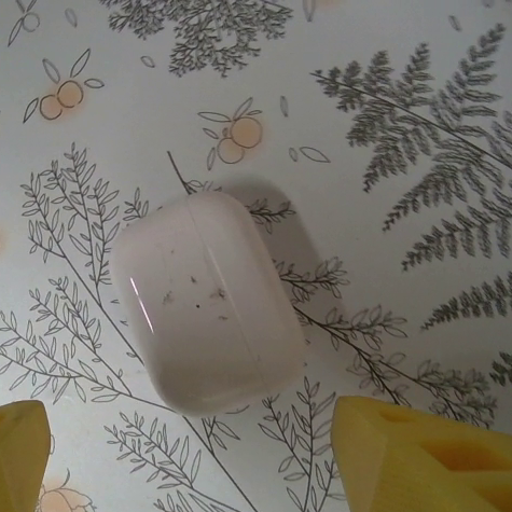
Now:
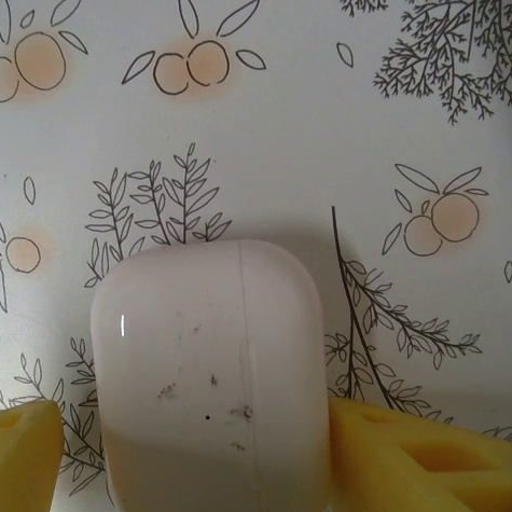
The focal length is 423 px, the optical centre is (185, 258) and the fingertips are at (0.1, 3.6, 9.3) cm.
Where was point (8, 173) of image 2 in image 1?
out of view
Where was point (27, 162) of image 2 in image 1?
out of view
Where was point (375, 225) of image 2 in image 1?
[198, 154]
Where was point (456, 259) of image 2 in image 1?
[256, 157]
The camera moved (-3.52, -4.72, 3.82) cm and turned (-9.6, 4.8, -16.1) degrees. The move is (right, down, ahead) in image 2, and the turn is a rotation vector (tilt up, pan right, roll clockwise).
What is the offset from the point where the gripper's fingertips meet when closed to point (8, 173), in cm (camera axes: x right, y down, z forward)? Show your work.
In image 1: out of view, so can't triangulate
Depth ≈ 9.5 cm
Right of the camera = (x - centre x) × depth / focal length = (8 - 185) × 9.5 / 423 = -4.0 cm
Down from the camera = (y - centre y) × depth / focal length = (173 - 258) × 9.5 / 423 = -1.9 cm
Offset = (right, down, depth) - fingertips = (-4.0, -1.9, 9.5) - (0.1, 3.6, 9.3) = (-4.1, -5.5, 0.2) cm
Between the fingers? no
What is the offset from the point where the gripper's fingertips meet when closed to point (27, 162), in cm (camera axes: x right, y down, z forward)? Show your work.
In image 1: out of view, so can't triangulate
Depth ≈ 9.4 cm
Right of the camera = (x - centre x) × depth / focal length = (27 - 185) × 9.4 / 423 = -3.5 cm
Down from the camera = (y - centre y) × depth / focal length = (162 - 258) × 9.4 / 423 = -2.1 cm
Offset = (right, down, depth) - fingertips = (-3.5, -2.1, 9.4) - (0.1, 3.6, 9.3) = (-3.6, -5.7, 0.1) cm
Between the fingers? no
